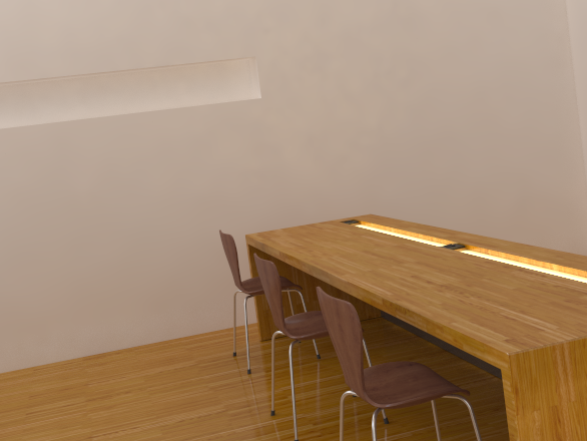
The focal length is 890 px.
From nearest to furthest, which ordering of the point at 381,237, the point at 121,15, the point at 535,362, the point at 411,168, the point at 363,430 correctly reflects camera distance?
the point at 535,362 < the point at 363,430 < the point at 381,237 < the point at 121,15 < the point at 411,168

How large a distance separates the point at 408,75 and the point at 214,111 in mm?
1294

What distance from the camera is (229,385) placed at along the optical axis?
4.32 m

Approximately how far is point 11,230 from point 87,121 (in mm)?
751

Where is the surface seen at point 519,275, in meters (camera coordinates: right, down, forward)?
(0.73, 0.18, 2.85)

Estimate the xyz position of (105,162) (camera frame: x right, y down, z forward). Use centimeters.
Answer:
(-110, -34, 534)

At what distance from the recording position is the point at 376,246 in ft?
12.9

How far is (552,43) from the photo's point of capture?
5986 millimetres

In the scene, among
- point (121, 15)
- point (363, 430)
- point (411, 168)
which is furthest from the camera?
point (411, 168)

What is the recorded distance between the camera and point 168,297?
18.0ft

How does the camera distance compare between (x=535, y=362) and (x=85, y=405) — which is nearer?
(x=535, y=362)

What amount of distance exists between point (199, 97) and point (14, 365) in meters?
1.92

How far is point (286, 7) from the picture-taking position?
5525mm

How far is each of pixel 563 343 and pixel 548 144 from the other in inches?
167

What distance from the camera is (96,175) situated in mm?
5331

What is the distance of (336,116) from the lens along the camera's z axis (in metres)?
5.65

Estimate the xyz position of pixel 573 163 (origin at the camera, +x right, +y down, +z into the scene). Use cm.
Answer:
(196, -39, 609)

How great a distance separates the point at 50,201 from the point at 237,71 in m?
1.41

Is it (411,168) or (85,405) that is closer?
(85,405)

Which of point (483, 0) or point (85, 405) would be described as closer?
point (85, 405)

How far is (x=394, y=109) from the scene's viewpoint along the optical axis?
18.8 ft

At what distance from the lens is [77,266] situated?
5.34 metres

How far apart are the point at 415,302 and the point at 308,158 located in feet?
9.93
